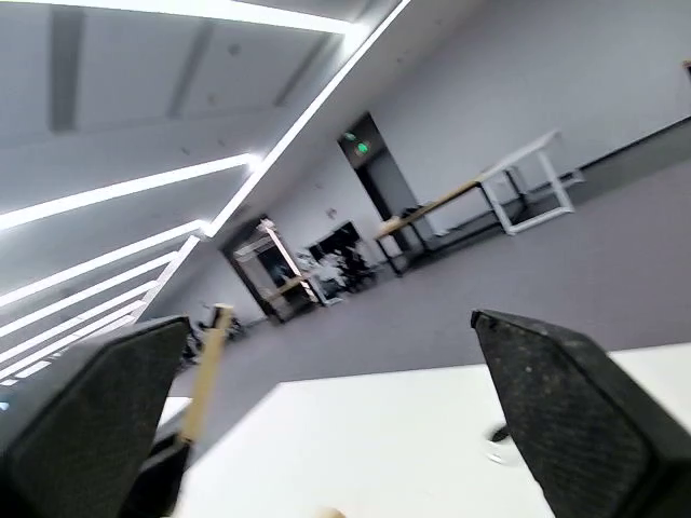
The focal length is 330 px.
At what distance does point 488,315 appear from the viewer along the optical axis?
0.294ft

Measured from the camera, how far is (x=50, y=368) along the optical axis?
0.06 metres

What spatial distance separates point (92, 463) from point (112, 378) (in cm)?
1.5

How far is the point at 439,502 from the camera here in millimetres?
312

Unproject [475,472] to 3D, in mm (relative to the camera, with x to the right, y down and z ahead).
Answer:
(129, 180, 317)

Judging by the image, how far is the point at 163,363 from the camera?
0.268 feet

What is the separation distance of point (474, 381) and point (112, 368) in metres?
0.45

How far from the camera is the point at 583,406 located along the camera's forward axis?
0.06 m

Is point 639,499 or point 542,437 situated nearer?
point 639,499

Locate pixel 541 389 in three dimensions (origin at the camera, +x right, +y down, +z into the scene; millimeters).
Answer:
(42, 22, 69)

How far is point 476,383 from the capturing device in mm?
432

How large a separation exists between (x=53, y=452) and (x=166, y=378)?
33 millimetres

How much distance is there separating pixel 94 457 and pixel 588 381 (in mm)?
89

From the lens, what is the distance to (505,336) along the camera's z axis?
0.264 feet

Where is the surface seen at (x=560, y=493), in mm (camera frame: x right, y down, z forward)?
(44, 42, 65)

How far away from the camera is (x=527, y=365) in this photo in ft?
0.24

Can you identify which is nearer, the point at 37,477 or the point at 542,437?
the point at 37,477

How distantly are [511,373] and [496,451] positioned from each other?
30.2 cm

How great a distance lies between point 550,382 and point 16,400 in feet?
0.32

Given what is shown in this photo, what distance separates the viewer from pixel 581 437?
5.9cm
